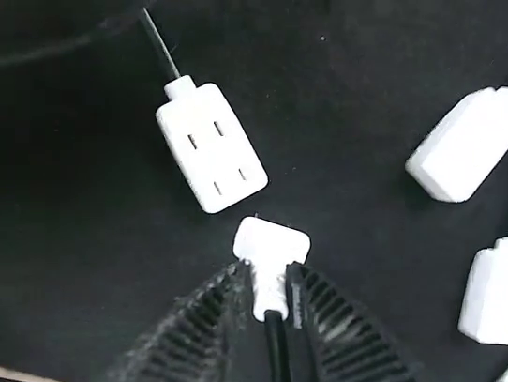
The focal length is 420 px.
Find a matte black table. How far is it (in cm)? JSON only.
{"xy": [374, 55], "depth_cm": 20.0}
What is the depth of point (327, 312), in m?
0.11
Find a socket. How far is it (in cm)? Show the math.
Pixel: (211, 148)
Opposite edges: (175, 80), (239, 201)
Size in the image = √((239 - 175)² + (201 - 80)²) = 137 px
Physical size ≈ 5.4 cm
Depth = focal length · physical size / size in the image = 420 · 5.4 / 137 = 16.6 cm
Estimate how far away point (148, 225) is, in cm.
19.2
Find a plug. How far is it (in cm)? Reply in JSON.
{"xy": [270, 249], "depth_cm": 14.0}
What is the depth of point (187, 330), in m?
0.10
